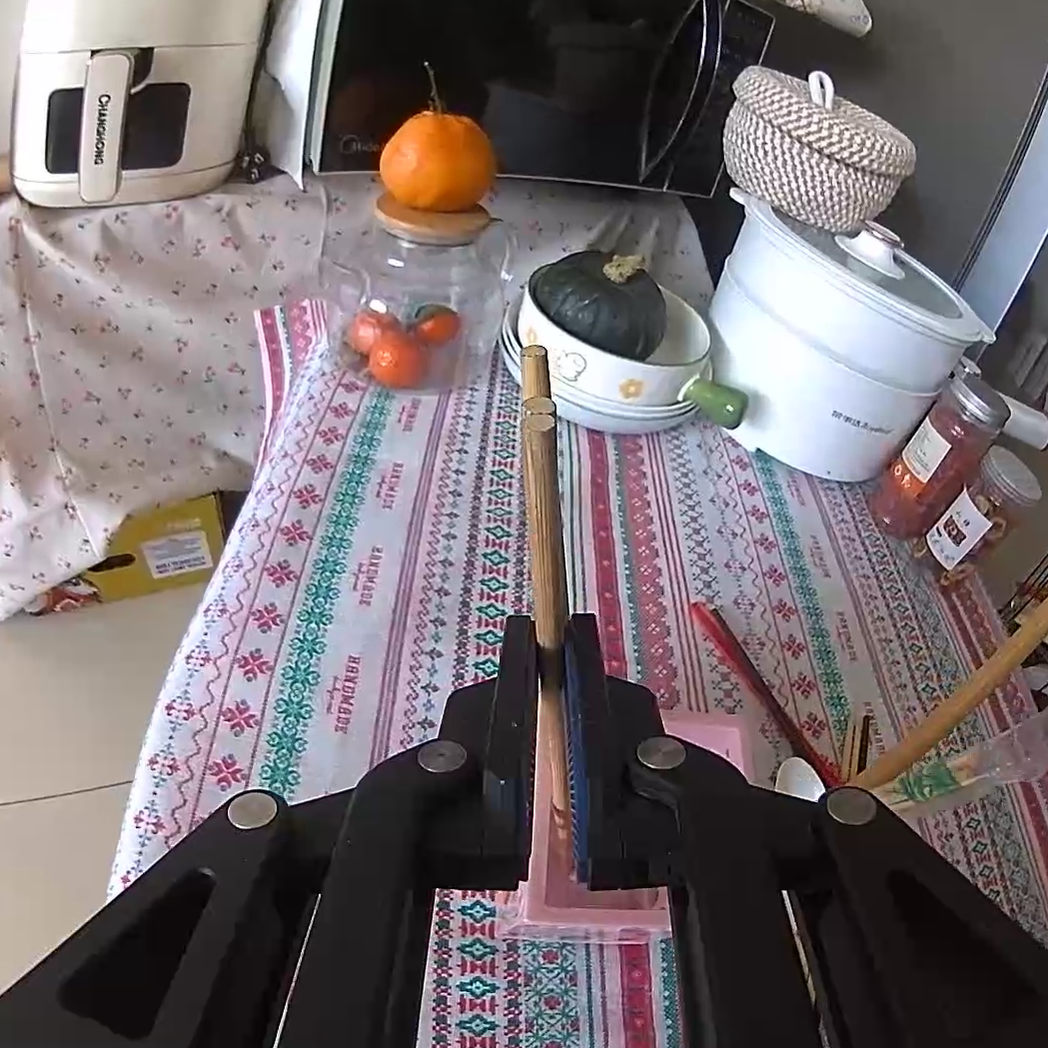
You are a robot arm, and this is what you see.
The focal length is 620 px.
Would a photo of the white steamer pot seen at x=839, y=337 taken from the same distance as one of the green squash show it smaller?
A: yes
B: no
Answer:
B
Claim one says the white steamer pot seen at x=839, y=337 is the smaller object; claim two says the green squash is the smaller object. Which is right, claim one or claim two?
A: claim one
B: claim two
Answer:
B
